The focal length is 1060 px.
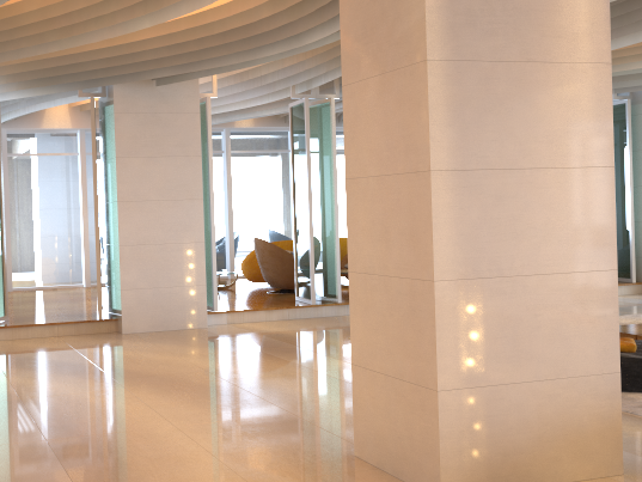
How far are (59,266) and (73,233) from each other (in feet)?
2.42

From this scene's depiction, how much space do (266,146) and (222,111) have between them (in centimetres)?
444

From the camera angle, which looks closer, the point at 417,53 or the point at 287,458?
the point at 417,53

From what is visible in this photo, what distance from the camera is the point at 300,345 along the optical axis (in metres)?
13.2

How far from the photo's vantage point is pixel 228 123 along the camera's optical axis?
22914mm

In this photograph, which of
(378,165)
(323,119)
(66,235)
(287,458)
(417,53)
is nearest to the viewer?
(417,53)

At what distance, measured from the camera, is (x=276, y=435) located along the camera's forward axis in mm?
7923

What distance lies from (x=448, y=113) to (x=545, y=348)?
1510 millimetres

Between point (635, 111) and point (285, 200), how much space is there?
839 centimetres

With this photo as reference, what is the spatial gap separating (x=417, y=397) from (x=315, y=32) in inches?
241

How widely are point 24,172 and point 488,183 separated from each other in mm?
17310

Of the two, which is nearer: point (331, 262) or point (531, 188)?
point (531, 188)

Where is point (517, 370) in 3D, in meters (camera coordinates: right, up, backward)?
(1.14, -0.75, -6.22)

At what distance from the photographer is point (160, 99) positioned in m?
15.1

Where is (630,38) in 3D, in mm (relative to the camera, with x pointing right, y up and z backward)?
(3683, 2406, -12639)

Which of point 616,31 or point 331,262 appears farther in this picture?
point 331,262

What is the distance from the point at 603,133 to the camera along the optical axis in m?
6.41

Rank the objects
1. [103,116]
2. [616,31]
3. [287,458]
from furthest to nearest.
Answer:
[103,116], [616,31], [287,458]

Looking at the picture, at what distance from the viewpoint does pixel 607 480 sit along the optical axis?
639 centimetres

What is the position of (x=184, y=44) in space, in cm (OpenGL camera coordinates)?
(-169, 243, -1307)

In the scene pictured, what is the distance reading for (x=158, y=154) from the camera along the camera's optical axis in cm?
1512

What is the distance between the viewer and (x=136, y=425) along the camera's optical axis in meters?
8.49

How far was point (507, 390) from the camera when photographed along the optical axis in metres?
6.20
